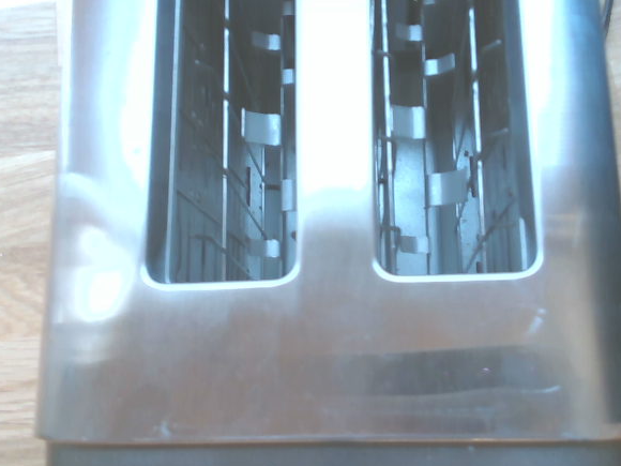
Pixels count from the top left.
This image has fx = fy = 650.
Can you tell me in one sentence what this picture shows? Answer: It is a close-up view from above of a shiny metal toaster with two empty slots, sitting on a light wood-look surface.
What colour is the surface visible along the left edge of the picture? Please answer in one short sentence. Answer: It is a light wood brown.
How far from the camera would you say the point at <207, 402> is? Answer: The point at <207, 402> sits about 149 millimeters away.
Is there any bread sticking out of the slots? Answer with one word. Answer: No
